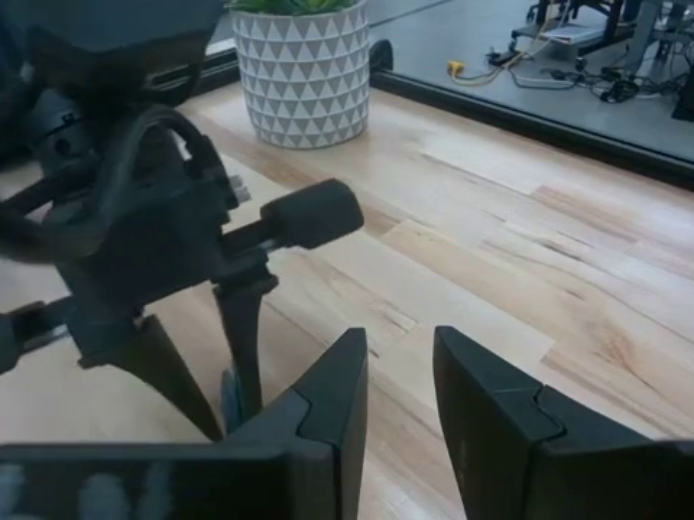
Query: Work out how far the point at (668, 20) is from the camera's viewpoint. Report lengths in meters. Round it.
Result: Depth: 2.69 m.
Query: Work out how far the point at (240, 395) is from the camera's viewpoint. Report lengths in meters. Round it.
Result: Depth: 0.23 m.
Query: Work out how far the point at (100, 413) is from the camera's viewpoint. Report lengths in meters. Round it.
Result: Depth: 0.26 m.
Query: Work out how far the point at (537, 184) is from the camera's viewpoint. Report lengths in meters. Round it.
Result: Depth: 0.42 m.
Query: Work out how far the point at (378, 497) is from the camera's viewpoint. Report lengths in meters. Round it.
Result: Depth: 0.22 m.
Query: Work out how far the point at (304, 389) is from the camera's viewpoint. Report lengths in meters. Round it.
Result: Depth: 0.07 m.
